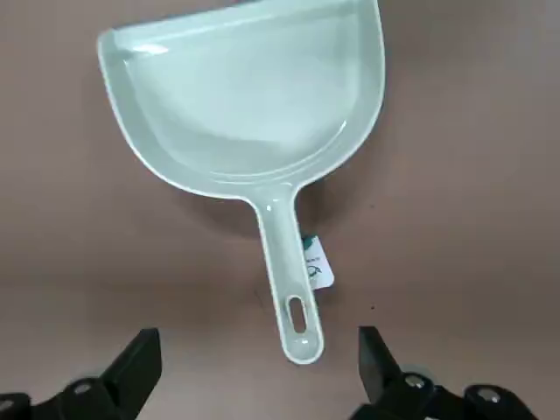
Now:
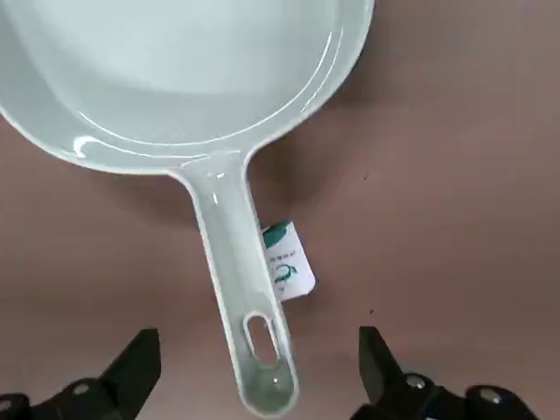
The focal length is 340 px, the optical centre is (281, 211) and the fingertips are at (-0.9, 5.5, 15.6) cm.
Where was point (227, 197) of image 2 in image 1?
[280, 215]
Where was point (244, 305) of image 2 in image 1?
[287, 290]
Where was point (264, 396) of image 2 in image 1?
[299, 350]
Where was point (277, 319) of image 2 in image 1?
[310, 300]
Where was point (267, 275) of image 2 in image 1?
[305, 270]
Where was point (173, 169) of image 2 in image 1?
[242, 194]
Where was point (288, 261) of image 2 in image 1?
[314, 263]
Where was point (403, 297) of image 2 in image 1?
[398, 297]
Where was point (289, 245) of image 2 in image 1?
[315, 252]
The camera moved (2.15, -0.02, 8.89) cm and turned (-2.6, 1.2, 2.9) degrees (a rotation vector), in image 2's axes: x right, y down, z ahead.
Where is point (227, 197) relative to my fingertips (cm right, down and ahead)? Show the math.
Same point in image 1: (280, 215)
Lens distortion: small
Without the rotation = (280, 215) rotated by (2.6, -1.2, -2.9) degrees = (273, 200)
Disparity in x = 273 - 227 = 46 px
Pixels from centre = 273 - 281 = -8 px
Depth = (focal length * move right - pixels from centre * move ahead) / disparity = (340 * 2.15 - (-8) * 8.89) / 46 = (731 - (-71.12)) / 46 = 802.12 / 46 = 17.4 cm
Right of the camera = (x - centre x) * depth / focal length = (227 - 281) * 17.4 / 340 = -2.8 cm
Down from the camera = (y - centre y) * depth / focal length = (197 - 211) * 17.4 / 340 = -0.7 cm
Offset = (right, down, depth) - fingertips = (-2.8, -0.7, 17.4) - (-0.9, 5.5, 15.6) = (-1.9, -6.2, 1.8) cm
Between the fingers? no
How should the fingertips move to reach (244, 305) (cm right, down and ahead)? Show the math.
Same point in image 1: (287, 290)
Lens distortion: small
Without the rotation = (287, 290) rotated by (2.6, -1.2, -2.9) degrees = (283, 274)
Disparity in x = 283 - 244 = 39 px
Pixels from centre = 283 - 281 = 2 px
Depth = (focal length * move right - pixels from centre * move ahead) / disparity = (340 * 2.15 - 2 * 8.89) / 39 = (731 - 17.78) / 39 = 713.22 / 39 = 18.3 cm
Right of the camera = (x - centre x) * depth / focal length = (244 - 281) * 18.3 / 340 = -2.0 cm
Down from the camera = (y - centre y) * depth / focal length = (305 - 211) * 18.3 / 340 = 5.1 cm
Offset = (right, down, depth) - fingertips = (-2.0, 5.1, 18.3) - (-0.9, 5.5, 15.6) = (-1.1, -0.4, 2.7) cm
Between the fingers? no
